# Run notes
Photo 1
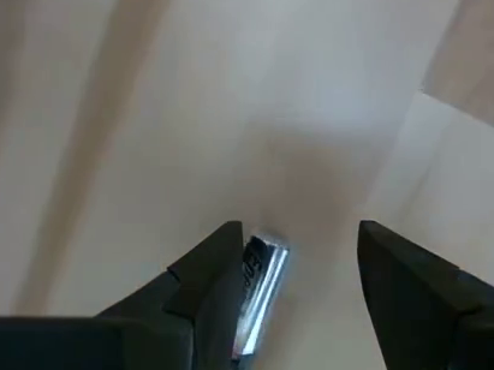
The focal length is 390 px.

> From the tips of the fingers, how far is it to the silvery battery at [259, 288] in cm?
2.0 centimeters.
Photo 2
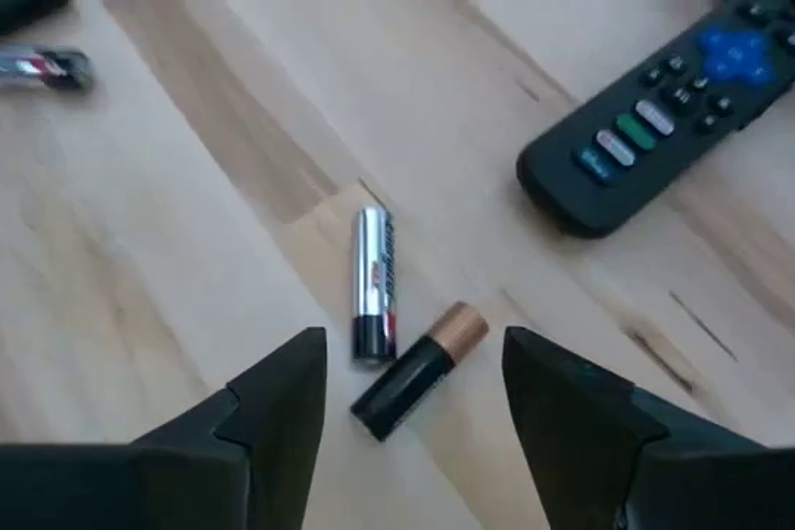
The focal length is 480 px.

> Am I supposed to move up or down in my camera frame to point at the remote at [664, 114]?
Up.
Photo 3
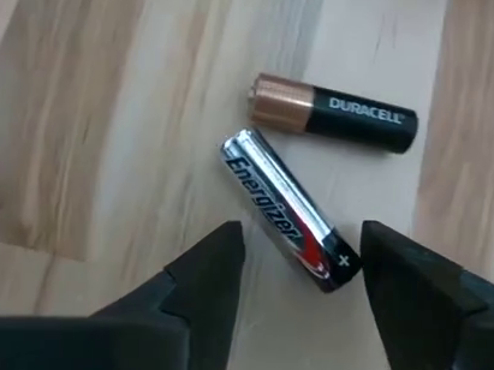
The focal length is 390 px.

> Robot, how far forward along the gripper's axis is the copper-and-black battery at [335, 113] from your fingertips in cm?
1.3 centimeters.
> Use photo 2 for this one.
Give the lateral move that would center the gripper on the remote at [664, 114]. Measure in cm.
9.3 centimeters right.
